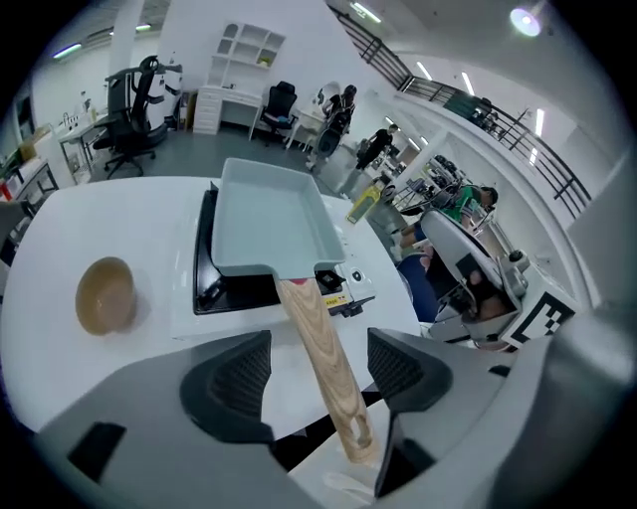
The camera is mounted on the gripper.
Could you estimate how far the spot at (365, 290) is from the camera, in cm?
29.0 cm
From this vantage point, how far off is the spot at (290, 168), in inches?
86.1 in
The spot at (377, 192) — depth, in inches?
17.6 in
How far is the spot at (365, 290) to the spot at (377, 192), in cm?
33.3 cm
